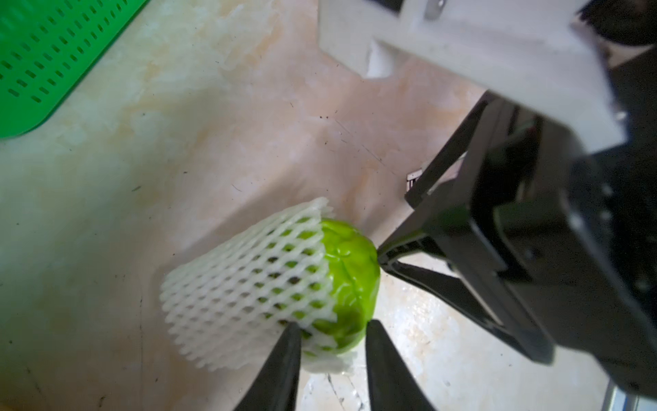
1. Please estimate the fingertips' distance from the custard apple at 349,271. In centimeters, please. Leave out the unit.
2.7
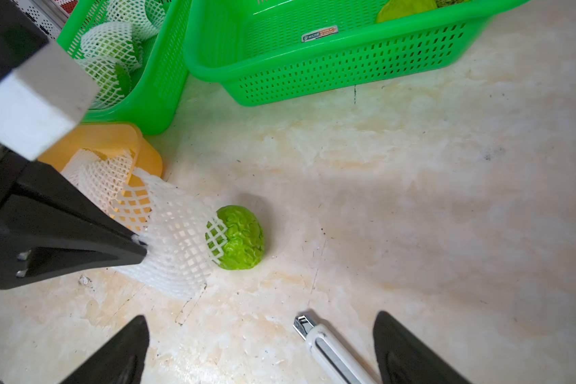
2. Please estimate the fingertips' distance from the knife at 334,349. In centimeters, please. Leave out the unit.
16.2
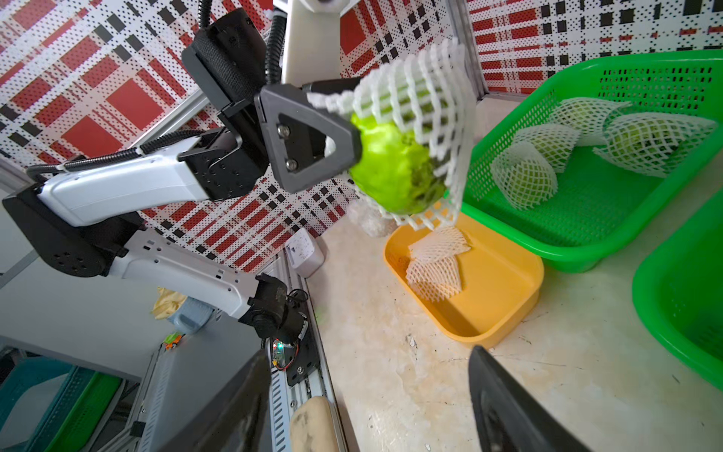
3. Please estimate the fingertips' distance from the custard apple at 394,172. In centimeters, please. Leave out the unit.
7.9
